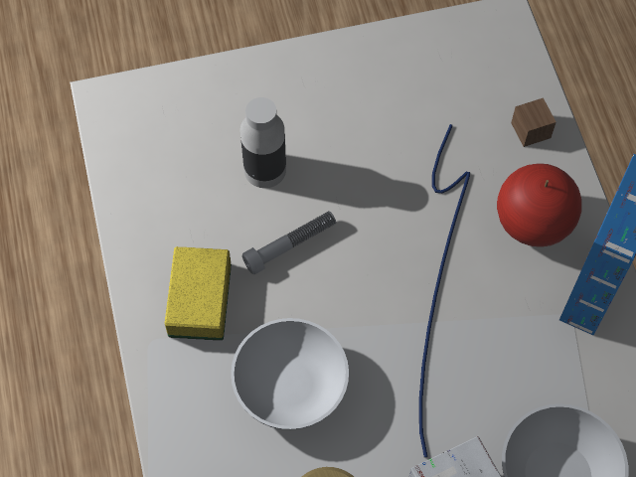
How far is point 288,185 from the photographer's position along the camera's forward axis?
129.3 centimetres

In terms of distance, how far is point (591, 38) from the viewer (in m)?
2.355

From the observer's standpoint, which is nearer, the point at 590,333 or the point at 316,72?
the point at 590,333

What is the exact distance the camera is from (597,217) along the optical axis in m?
1.277

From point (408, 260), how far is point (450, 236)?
51 mm

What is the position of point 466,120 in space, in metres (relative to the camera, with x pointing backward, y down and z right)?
(-1.330, -0.127, 0.160)

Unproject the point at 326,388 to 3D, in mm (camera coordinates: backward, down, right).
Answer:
(-1184, 143, 8)

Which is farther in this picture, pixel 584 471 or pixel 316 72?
pixel 316 72

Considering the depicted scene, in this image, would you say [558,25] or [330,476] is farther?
[558,25]

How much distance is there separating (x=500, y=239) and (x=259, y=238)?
0.246m

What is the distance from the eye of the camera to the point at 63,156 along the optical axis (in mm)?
2233

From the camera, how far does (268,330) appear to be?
1.190m

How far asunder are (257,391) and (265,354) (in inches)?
1.47

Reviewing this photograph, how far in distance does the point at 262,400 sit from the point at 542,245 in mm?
317

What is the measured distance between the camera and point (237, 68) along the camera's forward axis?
136.0 centimetres

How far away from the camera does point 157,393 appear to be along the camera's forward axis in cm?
118.9

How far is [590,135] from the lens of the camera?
88.84 inches
